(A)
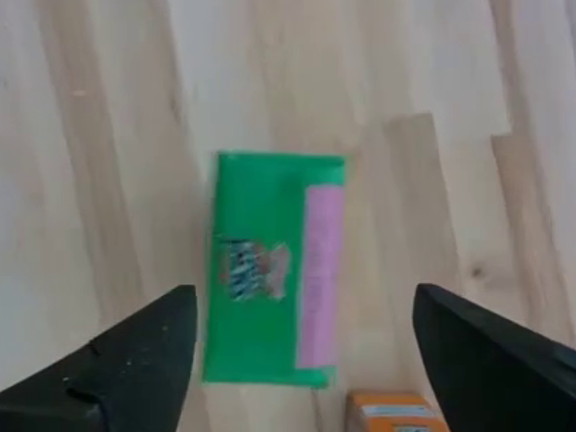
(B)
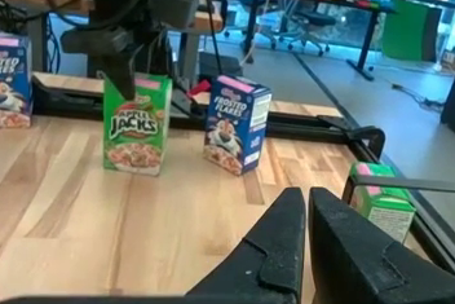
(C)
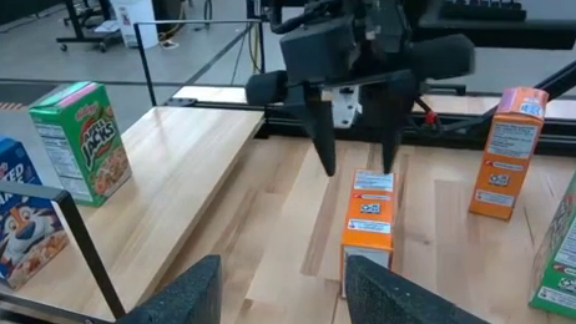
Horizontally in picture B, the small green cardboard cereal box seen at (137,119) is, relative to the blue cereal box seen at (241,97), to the left.
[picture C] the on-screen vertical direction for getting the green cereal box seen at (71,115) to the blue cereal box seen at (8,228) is down
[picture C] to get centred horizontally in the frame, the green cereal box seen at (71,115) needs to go right.
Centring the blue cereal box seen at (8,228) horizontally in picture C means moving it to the right.
